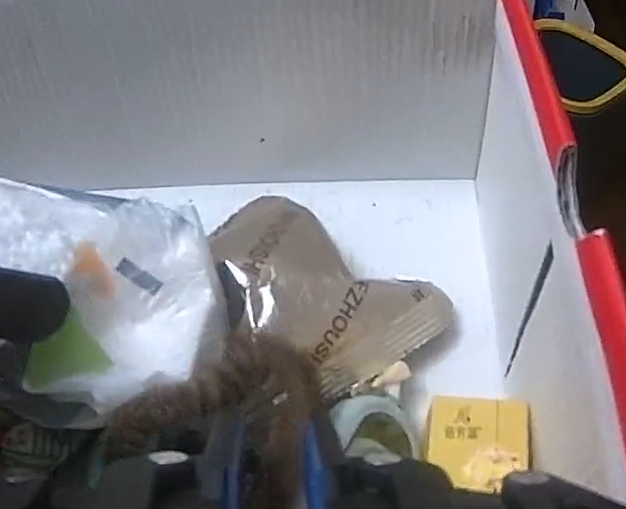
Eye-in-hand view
- Estimate how far from the lens the point at x=41, y=127 is.
Options: 49.7 centimetres | 28.4 centimetres | 87.1 centimetres | 152.6 centimetres
- 28.4 centimetres
- What's the range from the camera to the point at x=405, y=197?
Options: 14.0 centimetres | 30.2 centimetres | 44.2 centimetres | 20.6 centimetres
- 30.2 centimetres
- Which is more close to camera, the point at x=341, y=24 or the point at x=60, y=306?
Options: the point at x=60, y=306 | the point at x=341, y=24
- the point at x=60, y=306
- Please estimate how far the point at x=451, y=214 lies from the point at x=265, y=322.
Options: 2.7 centimetres | 11.8 centimetres | 5.6 centimetres
- 11.8 centimetres
- Given the point at x=451, y=214 and the point at x=542, y=192, return the one farther from the camera.
Options: the point at x=451, y=214 | the point at x=542, y=192
- the point at x=451, y=214
- What's the as-the-crow-flies distance from the point at x=60, y=306 to the point at x=405, y=197?
Options: 9.8 centimetres | 17.4 centimetres
- 17.4 centimetres
- Measure how far the point at x=41, y=127 and the point at x=542, y=192 are from each other.
Options: 38.2 centimetres | 21.3 centimetres
- 21.3 centimetres
